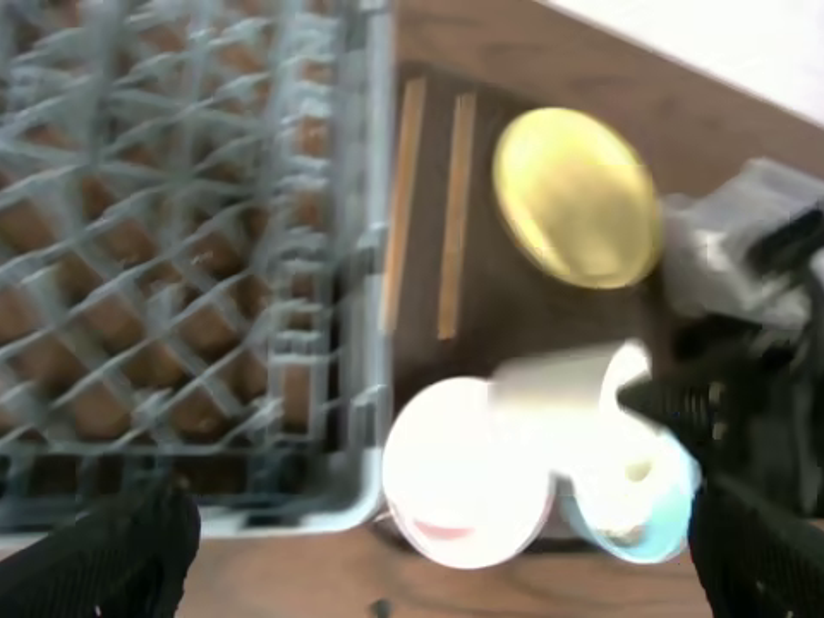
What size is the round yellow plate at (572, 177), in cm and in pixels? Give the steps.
Actual size: about 17.9 cm
Edges: (554, 109), (599, 287)
Apparent size = sqrt((599 - 554)^2 + (287 - 109)^2) = 184 px
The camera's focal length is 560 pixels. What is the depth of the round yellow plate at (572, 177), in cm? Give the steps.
Depth = focal length * actual size / apparent size = 560 * 17.9 / 184 = 54.5 cm
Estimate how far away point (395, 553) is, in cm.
37.4
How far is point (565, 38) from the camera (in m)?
0.616
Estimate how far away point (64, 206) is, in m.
0.332
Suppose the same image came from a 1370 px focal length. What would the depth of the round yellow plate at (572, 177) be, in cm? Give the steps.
Depth = focal length * actual size / apparent size = 1370 * 17.9 / 184 = 133.3 cm
